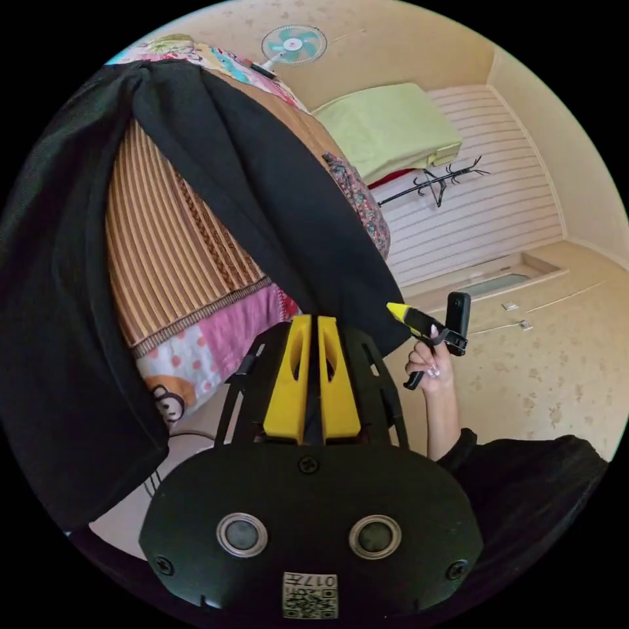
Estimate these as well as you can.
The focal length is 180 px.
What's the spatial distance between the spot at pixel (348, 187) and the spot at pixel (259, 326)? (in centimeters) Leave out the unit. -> 67.1
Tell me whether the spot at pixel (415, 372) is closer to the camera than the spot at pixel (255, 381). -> no
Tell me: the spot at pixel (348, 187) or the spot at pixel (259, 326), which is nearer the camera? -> spot at pixel (259, 326)
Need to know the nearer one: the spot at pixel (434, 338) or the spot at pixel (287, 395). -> spot at pixel (287, 395)
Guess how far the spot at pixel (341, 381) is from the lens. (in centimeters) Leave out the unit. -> 8.0
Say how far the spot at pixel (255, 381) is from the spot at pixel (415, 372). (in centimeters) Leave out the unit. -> 29.4
